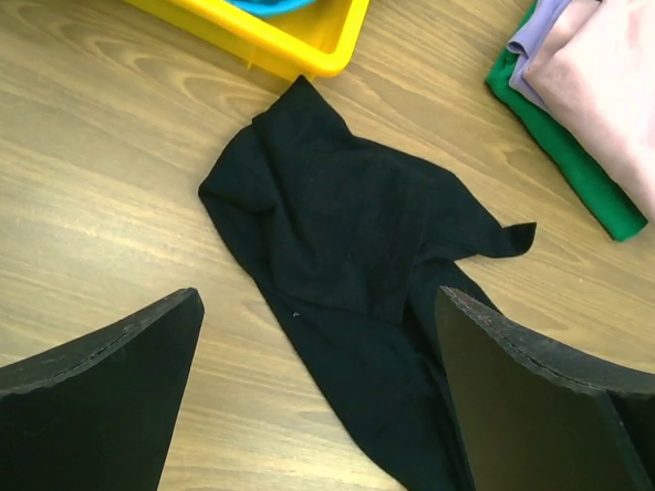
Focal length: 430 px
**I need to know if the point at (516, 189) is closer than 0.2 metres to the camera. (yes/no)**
no

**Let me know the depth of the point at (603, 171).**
about 0.422 metres

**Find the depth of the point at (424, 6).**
about 0.412 metres

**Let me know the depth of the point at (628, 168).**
about 0.378 metres

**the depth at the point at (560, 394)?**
about 0.069 metres

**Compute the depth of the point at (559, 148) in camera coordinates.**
about 0.422 metres

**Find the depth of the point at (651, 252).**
about 0.482 metres

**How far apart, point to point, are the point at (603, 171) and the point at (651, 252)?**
about 0.138 metres

